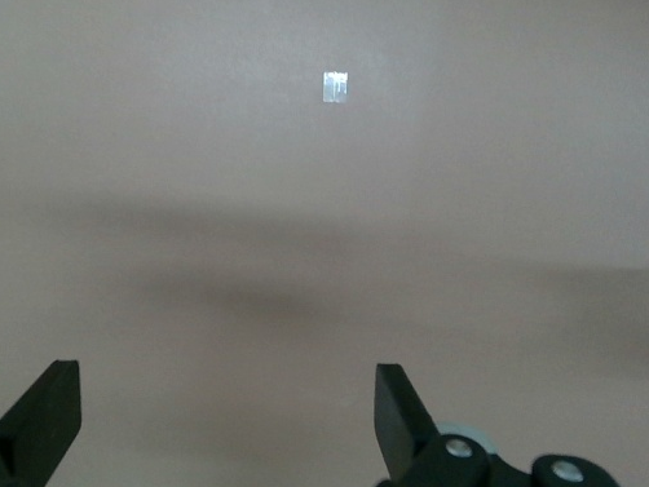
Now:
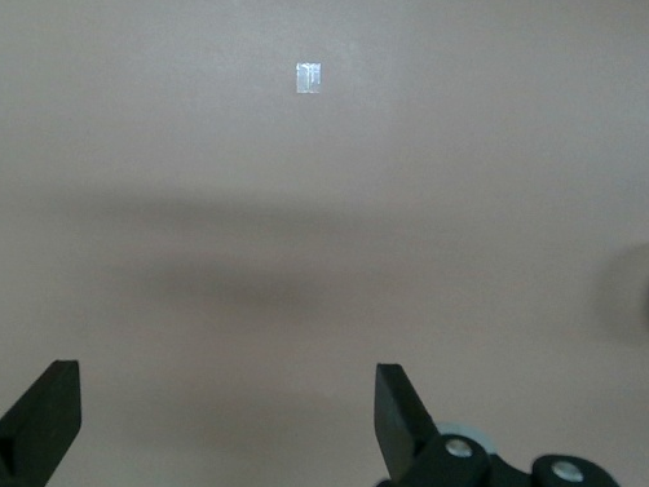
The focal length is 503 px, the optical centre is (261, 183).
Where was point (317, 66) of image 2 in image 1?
[344, 76]
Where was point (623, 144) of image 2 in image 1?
[644, 163]
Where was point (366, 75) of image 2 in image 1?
[392, 86]
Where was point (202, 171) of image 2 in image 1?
[225, 175]
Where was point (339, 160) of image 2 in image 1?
[362, 170]
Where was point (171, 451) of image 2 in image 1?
[182, 455]
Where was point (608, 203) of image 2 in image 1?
[626, 221]
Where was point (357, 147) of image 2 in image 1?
[380, 158]
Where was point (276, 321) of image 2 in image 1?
[292, 327]
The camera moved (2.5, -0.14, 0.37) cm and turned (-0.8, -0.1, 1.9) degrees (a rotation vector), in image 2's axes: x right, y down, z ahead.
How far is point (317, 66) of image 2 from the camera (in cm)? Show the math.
In image 1: (344, 76)
Lens distortion: small
Corrected for the turn = (344, 76) rotated by (0.8, 0.1, -1.9) degrees = (341, 66)
Shift in x = 341 − 317 = 24 px
Pixels from centre = 341 − 261 = 80 px
Depth = (focal length × move right − pixels from centre × move ahead) ÷ shift = (503 × 2.5 − 80 × 0.37) ÷ 24 = (1257.5 − 29.6) ÷ 24 = 1227.9 ÷ 24 = 51.2 cm
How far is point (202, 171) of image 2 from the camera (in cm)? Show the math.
In image 1: (225, 175)
Lens distortion: small
Corrected for the turn = (225, 175) rotated by (0.8, 0.1, -1.9) degrees = (226, 169)
Shift in x = 226 − 202 = 24 px
Pixels from centre = 226 − 261 = -35 px
Depth = (focal length × move right − pixels from centre × move ahead) ÷ shift = (503 × 2.5 − (-35) × 0.37) ÷ 24 = (1257.5 − (-12.95)) ÷ 24 = 1270.45 ÷ 24 = 52.9 cm
